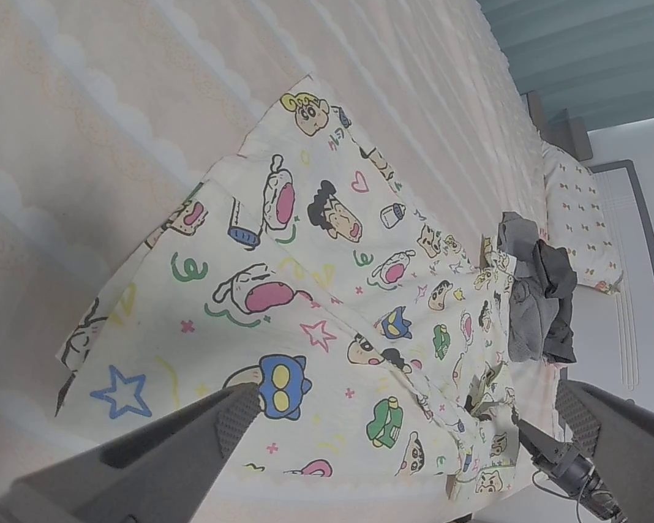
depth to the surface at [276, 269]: 208 mm
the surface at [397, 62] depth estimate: 372 mm
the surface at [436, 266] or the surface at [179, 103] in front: the surface at [179, 103]
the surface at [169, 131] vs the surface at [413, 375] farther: the surface at [413, 375]
